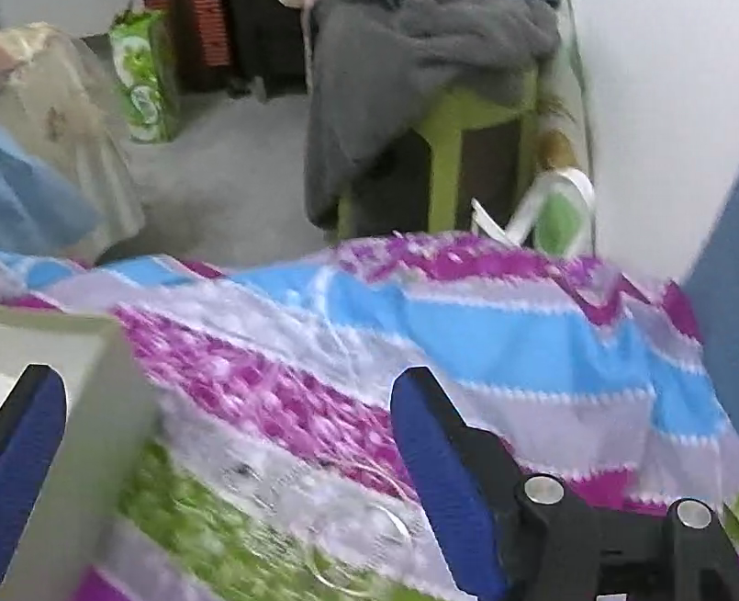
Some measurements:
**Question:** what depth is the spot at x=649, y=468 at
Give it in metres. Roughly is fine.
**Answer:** 0.34 m

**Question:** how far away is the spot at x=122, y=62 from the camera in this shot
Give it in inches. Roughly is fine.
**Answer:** 49 in

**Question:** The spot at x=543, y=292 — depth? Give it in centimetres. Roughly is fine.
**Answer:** 42 cm

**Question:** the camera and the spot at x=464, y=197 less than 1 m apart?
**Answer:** yes

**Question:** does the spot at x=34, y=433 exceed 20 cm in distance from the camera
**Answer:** no

